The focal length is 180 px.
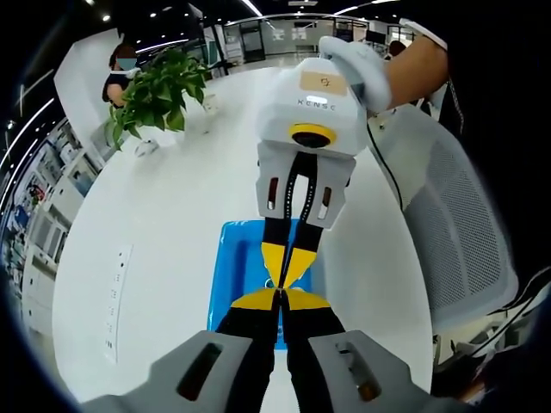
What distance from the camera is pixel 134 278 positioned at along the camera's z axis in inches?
10.32

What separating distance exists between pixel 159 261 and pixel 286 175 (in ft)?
0.987

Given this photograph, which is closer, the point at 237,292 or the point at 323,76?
the point at 323,76

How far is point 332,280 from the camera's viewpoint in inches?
9.50

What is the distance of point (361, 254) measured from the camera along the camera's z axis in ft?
0.847

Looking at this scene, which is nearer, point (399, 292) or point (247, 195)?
point (399, 292)

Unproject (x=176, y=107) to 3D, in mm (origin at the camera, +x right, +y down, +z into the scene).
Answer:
(-304, -297, 412)

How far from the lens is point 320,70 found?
0.078 metres

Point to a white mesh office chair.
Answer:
(461, 215)

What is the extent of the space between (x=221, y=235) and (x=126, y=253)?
0.282 metres

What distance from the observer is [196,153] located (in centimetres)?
48.0

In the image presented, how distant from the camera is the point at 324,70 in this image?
77 millimetres

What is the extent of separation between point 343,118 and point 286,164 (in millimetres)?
75

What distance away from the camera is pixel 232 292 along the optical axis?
240 millimetres

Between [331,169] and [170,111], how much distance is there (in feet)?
1.707

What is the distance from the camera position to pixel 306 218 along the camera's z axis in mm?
153

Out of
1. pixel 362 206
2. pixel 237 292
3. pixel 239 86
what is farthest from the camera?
pixel 239 86

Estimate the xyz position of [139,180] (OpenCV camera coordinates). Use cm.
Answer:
(-45.6, -9.0, 45.7)
